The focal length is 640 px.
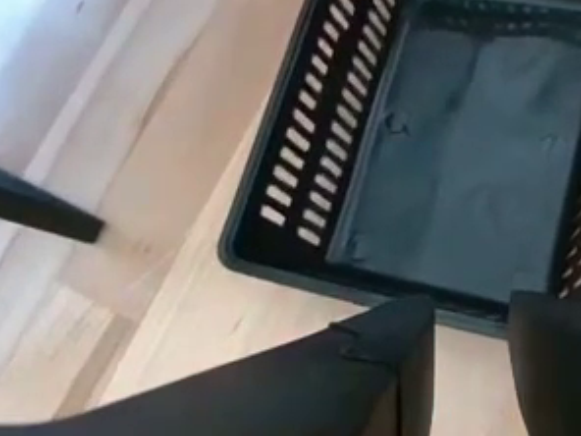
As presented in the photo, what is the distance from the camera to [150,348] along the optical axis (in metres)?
0.251

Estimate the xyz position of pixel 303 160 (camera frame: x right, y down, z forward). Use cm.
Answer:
(0.5, -2.0, 22.6)

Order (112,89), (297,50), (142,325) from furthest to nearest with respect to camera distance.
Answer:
(112,89) → (142,325) → (297,50)

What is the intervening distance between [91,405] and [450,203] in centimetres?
15.4

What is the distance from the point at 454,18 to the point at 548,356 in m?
0.207

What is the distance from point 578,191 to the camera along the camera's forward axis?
0.213 m

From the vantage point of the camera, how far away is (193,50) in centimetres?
29.4

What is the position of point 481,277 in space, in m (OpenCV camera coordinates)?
(0.067, 0.021, 0.216)

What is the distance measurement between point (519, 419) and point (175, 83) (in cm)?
19.8

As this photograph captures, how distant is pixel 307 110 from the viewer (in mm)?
222

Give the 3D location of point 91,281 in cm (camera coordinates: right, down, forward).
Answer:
(-7.7, 2.6, 27.2)

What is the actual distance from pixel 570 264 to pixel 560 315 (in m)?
0.133

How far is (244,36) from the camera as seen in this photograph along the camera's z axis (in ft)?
0.942

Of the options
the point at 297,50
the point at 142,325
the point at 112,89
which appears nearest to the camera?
the point at 297,50

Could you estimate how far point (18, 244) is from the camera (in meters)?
0.291

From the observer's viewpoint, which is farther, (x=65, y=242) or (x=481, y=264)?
(x=65, y=242)

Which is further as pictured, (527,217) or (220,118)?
(220,118)

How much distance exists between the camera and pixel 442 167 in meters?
0.235

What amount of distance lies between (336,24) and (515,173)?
0.085 metres

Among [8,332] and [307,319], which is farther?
[8,332]

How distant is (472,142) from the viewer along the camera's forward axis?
23.5cm

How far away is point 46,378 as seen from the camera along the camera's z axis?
0.264 m

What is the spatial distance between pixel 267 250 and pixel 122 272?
8.1 cm
